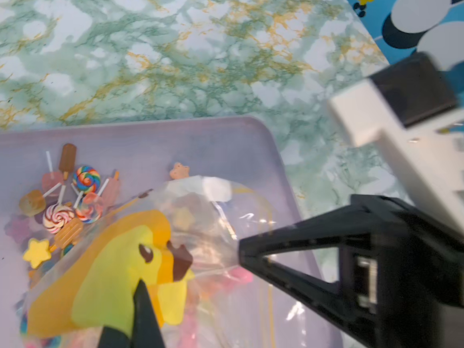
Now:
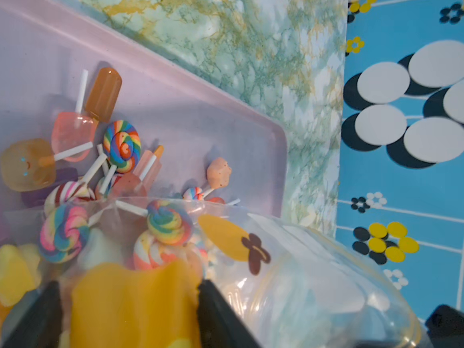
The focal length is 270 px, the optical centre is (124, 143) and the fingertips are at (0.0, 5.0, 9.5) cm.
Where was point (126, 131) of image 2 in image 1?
[86, 171]
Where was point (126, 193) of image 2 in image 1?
[90, 204]
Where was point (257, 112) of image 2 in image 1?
[216, 117]
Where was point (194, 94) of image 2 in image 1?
[138, 132]
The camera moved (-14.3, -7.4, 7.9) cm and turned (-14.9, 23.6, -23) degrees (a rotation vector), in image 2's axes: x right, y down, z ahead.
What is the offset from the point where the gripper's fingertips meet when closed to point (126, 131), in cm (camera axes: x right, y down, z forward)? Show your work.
Same point in image 1: (86, 171)
Lens distortion: small
With the camera's turn undone = (86, 171) rotated by (14.9, -23.6, 23) degrees = (-36, 54)
Disparity in x = -36 - 126 = -162 px
Pixels from centre = -36 - 124 = -160 px
Depth = (focal length * move right - pixels from centre * move ahead) / disparity = (270 * (-14.3) - (-160) * 7.9) / (-162) = (-3861 - (-1264)) / (-162) = -2597 / (-162) = 16.0 cm
Right of the camera = (x - centre x) * depth / focal length = (126 - 124) * 16.0 / 270 = 0.1 cm
Down from the camera = (y - centre y) * depth / focal length = (131 - 143) * 16.0 / 270 = -0.7 cm
From the fingertips = (right, down, depth) - fingertips = (0.1, -0.7, 16.0) - (0.0, 5.0, 9.5) = (0.1, -5.7, 6.5) cm
If I closed now, would that point be between the fingertips? no
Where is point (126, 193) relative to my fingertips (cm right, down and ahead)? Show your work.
Same point in image 1: (90, 204)
Lens distortion: small
With the camera's turn undone = (90, 204) rotated by (14.9, -23.6, 23) degrees = (-43, 92)
Disparity in x = -43 - 126 = -169 px
Pixels from centre = -43 - 124 = -167 px
Depth = (focal length * move right - pixels from centre * move ahead) / disparity = (270 * (-14.3) - (-167) * 7.9) / (-169) = (-3861 - (-1319.3)) / (-169) = -2541.7 / (-169) = 15.0 cm
Right of the camera: about 0.1 cm
Down from the camera: about 2.6 cm
From the fingertips = (right, down, depth) - fingertips = (0.1, 2.6, 15.0) - (0.0, 5.0, 9.5) = (0.1, -2.4, 5.5) cm
If I closed now, would that point be between the fingertips? no
